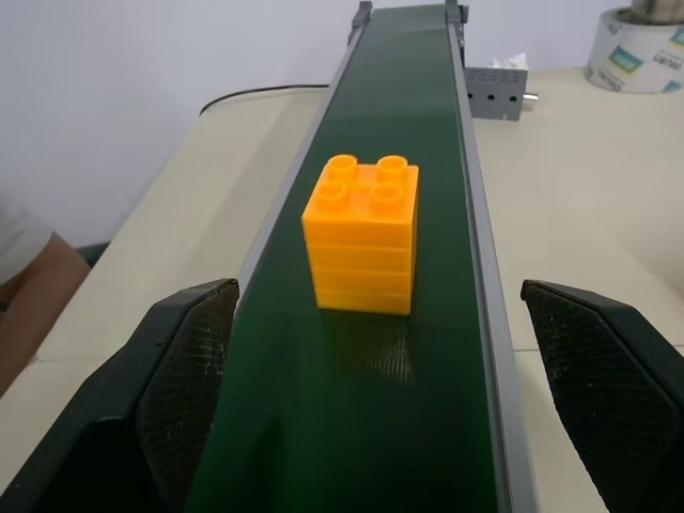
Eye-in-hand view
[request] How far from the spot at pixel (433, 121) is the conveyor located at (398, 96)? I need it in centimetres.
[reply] roughly 4.4 centimetres
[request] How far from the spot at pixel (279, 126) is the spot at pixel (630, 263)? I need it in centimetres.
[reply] roughly 33.8 centimetres
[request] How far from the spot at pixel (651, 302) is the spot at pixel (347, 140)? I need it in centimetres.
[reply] roughly 18.5 centimetres
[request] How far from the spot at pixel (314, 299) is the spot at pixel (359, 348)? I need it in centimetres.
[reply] roughly 2.5 centimetres
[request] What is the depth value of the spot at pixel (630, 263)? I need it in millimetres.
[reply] roughly 250 millimetres
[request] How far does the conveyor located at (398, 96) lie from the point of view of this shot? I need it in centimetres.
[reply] roughly 25.6 centimetres
